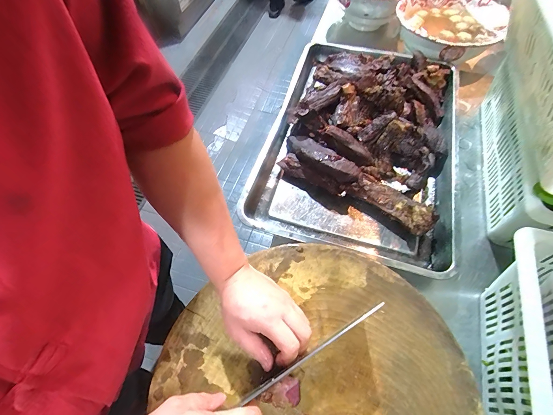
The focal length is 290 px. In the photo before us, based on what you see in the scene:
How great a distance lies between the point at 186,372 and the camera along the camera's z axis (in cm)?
37.6

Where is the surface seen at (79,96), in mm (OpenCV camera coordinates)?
(-129, -73, 189)

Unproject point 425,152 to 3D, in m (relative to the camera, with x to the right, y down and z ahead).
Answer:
(0.315, -0.116, 0.605)

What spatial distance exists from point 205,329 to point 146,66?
332mm

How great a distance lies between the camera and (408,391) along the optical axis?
36.7 centimetres

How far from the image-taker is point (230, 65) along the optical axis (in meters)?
2.267

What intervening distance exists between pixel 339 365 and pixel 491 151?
568 millimetres

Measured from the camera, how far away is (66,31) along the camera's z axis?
6.71 inches

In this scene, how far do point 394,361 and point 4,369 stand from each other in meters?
0.401

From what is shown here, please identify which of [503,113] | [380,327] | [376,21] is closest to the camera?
[380,327]

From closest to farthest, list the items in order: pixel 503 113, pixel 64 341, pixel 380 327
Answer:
pixel 64 341
pixel 380 327
pixel 503 113

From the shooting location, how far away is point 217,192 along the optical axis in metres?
0.360

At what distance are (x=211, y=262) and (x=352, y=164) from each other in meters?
0.351

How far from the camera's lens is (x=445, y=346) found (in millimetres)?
390

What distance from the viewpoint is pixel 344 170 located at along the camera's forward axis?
56.4cm

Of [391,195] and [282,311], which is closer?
[282,311]

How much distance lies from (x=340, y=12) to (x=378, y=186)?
0.788 metres

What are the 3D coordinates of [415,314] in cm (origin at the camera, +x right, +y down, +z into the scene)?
(19.9, 15.3, 41.0)

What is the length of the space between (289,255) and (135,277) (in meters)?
0.232

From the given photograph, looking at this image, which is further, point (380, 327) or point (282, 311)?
point (380, 327)

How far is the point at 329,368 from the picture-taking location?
0.386 metres

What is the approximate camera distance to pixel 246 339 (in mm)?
355

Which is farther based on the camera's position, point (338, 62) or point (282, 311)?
point (338, 62)
